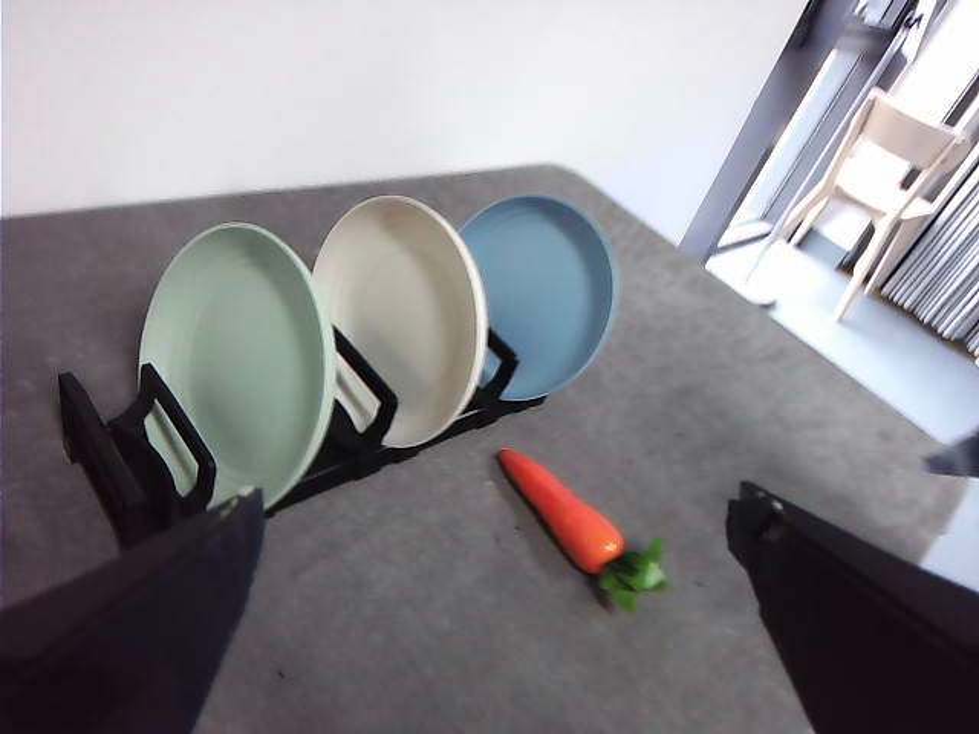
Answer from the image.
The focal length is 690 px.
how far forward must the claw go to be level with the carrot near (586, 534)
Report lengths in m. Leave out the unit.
0.357
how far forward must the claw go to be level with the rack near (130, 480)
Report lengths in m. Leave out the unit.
0.270
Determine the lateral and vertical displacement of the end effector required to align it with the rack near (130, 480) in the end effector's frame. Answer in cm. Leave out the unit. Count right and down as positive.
(-23.2, 14.8)
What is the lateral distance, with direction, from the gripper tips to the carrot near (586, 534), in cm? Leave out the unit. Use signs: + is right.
6.8
